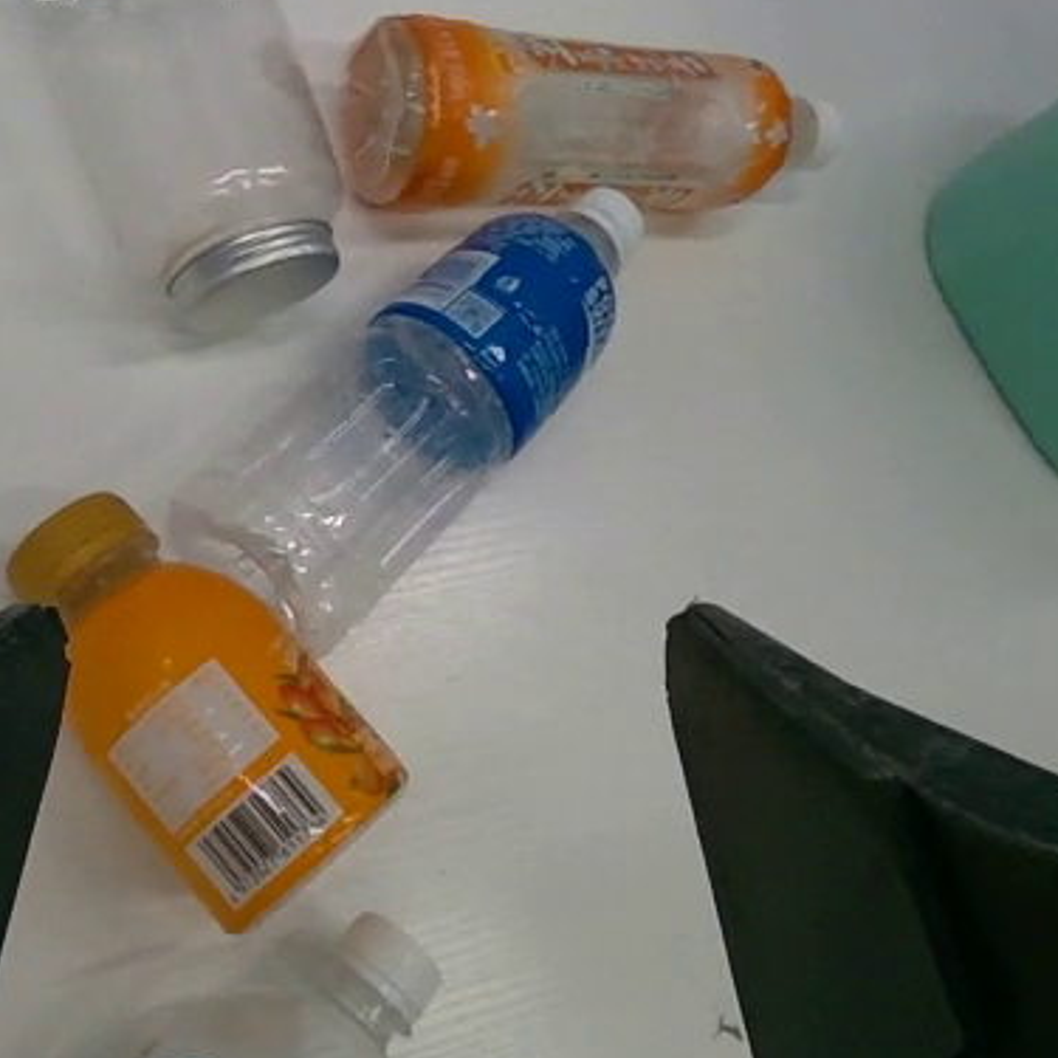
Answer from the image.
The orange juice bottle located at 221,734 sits 27.0 centimetres from the camera.
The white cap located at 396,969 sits 29.4 centimetres from the camera.
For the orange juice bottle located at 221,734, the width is 6.0 centimetres.
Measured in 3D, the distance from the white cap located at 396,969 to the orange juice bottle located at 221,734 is 8.4 centimetres.
